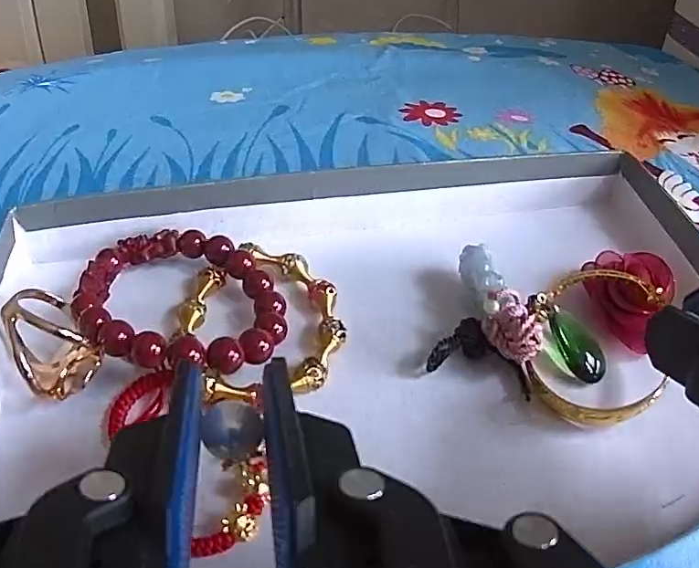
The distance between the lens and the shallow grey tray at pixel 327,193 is 23.3 cm.
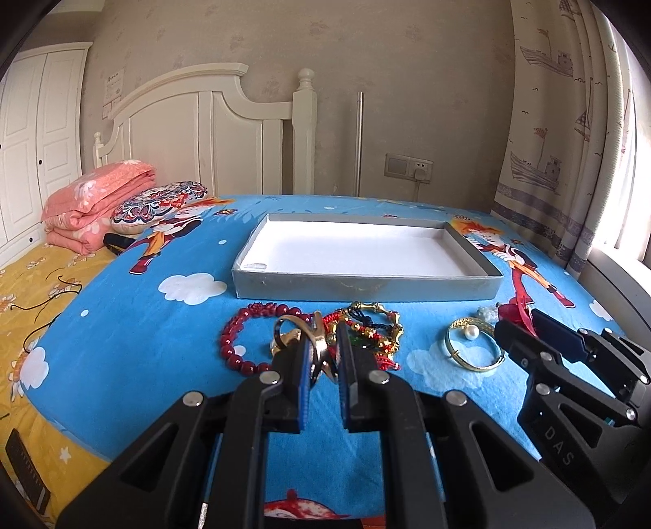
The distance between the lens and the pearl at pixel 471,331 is 19.5 cm.
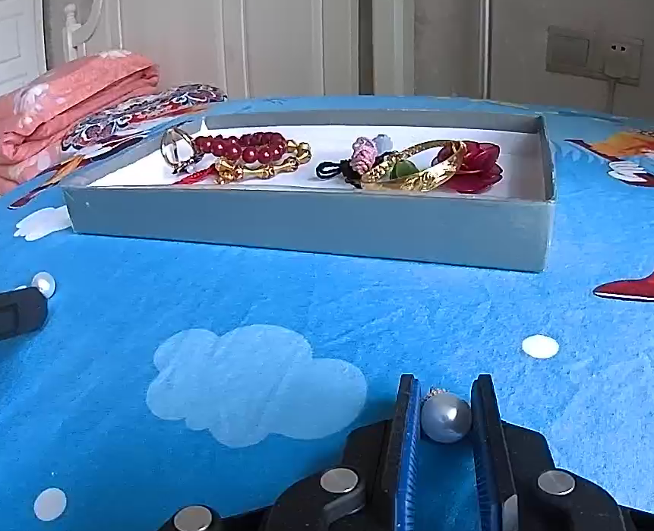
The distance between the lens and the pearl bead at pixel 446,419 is 11.3 cm.
